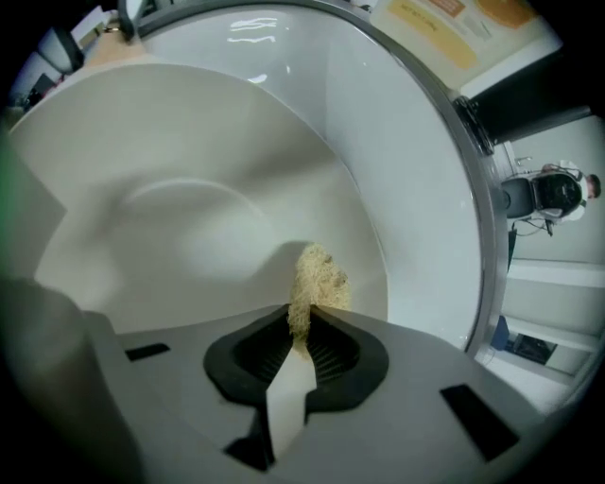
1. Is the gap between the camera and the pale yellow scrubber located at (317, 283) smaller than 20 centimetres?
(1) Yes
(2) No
(1)
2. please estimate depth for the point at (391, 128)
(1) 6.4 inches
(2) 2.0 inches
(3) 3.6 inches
(3)
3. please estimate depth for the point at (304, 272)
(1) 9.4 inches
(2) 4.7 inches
(2)
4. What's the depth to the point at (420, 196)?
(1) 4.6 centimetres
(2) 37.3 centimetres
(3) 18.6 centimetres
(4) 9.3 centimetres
(4)
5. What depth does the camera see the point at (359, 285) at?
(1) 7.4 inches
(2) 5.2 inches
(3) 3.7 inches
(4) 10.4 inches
(2)
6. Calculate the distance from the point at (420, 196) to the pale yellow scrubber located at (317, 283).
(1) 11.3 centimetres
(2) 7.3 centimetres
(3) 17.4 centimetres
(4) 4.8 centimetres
(1)
